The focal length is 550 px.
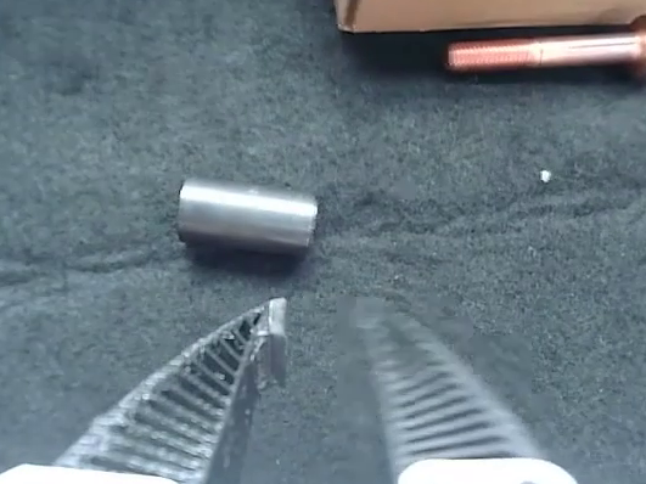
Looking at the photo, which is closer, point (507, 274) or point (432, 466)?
point (432, 466)

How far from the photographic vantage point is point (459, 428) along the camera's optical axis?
3.47 inches

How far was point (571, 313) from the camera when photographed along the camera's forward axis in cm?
15.7

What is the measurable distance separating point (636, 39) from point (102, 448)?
19.4 centimetres

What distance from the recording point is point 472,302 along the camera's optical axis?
0.157m

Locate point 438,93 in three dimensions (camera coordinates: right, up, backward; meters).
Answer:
(0.037, 0.047, -0.175)

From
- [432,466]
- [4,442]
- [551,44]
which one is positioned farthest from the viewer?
[551,44]

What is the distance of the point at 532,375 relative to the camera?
0.152m

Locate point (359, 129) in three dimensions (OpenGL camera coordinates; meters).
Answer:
(0.011, 0.034, -0.168)

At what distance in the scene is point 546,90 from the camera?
0.179m

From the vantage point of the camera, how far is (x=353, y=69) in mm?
174

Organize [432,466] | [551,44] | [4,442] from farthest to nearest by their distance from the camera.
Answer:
[551,44] → [4,442] → [432,466]

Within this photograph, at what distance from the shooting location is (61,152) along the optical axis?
0.153m

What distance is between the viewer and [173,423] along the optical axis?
0.090 meters

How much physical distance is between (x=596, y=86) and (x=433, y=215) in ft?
0.246

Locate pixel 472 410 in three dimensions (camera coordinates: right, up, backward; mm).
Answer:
(24, -28, -91)

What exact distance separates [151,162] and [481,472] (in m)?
0.118

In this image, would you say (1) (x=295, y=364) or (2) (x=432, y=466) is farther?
(1) (x=295, y=364)

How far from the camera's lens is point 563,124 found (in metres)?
0.174

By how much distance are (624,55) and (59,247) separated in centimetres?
18.4

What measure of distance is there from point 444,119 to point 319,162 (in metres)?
0.043

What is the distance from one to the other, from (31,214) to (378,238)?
3.72 inches
